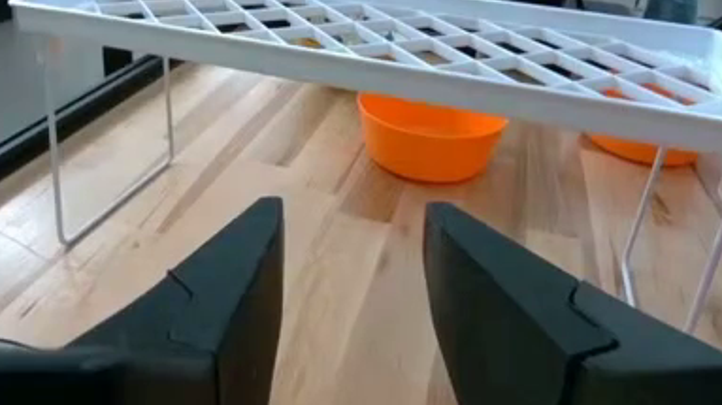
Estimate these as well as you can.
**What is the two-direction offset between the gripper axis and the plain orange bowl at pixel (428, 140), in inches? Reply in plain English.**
The alignment correction needed for the plain orange bowl at pixel (428, 140) in the gripper's own frame is 2.9 in to the right and 4.1 in down.

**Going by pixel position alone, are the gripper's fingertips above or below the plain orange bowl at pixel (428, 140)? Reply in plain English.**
The gripper's fingertips appear below the plain orange bowl at pixel (428, 140) in the picture.

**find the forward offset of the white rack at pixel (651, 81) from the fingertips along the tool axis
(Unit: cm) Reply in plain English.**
Projected onto the approach axis, the distance from the fingertips to the white rack at pixel (651, 81) comes to 17.3 cm.

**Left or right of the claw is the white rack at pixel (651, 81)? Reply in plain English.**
The lateral correction needed for the white rack at pixel (651, 81) is to the right.

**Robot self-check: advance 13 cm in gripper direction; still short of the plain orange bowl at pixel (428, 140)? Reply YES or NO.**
YES

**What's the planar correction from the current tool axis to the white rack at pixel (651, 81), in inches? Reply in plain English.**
To center the white rack at pixel (651, 81) on the tool axis, the gripper moves 5.7 in to the right and 0.8 in down.

